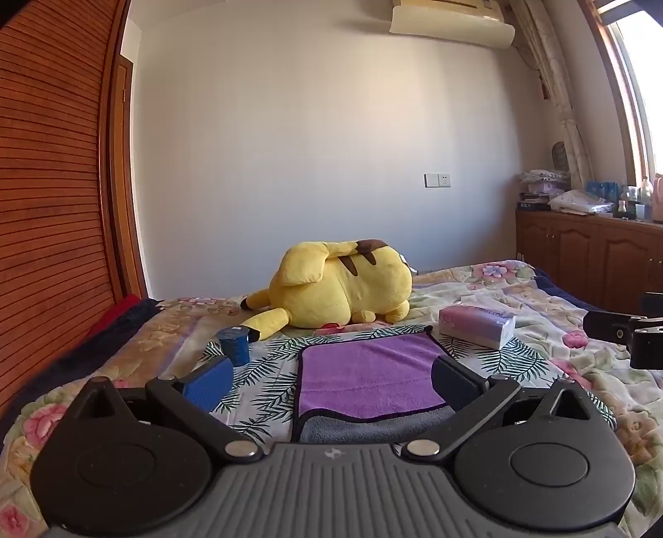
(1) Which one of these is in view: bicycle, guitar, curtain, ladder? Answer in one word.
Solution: Curtain
(2) I'd like the distance from the camera to pixel column 329, row 183. I need it in millimetres. Write numbers in words.
Solution: one thousand six hundred sixty-three millimetres
(3) Need the closer of pixel column 332, row 503 and the leaf-print sheet near column 265, row 385 to the camera.
Solution: pixel column 332, row 503
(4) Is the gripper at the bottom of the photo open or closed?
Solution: The gripper is open.
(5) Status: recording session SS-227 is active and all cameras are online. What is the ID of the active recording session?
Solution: The active recording session is SS-227.
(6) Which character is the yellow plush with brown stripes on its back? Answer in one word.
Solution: Pikachu
(7) Work out how far pixel column 392, row 342 is from the leaf-print sheet near column 265, row 385. I need it in millimetres. Write numbers in words.
Solution: two hundred sixty-four millimetres
